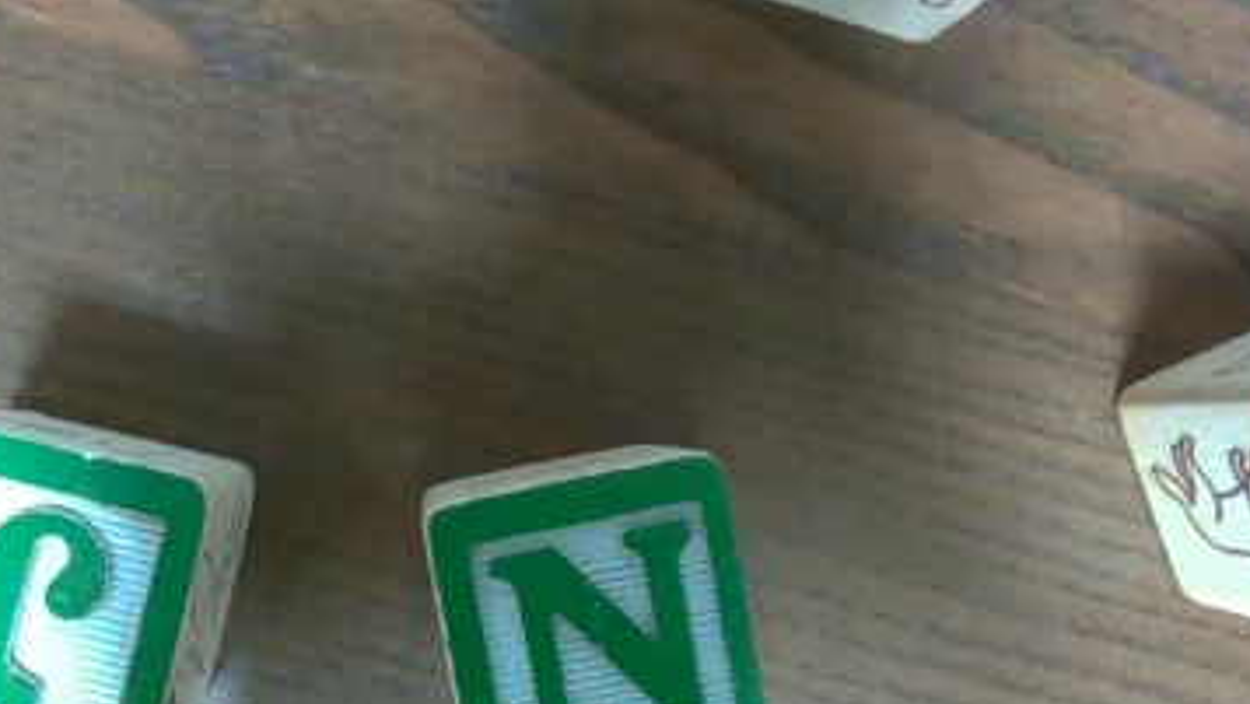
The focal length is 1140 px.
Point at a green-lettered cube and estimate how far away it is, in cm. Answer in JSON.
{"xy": [575, 544], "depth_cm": 10.7}
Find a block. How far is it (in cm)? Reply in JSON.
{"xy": [57, 530], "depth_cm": 10.4}
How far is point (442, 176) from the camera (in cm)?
13.6
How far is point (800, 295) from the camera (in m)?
0.141
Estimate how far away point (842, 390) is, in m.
0.141
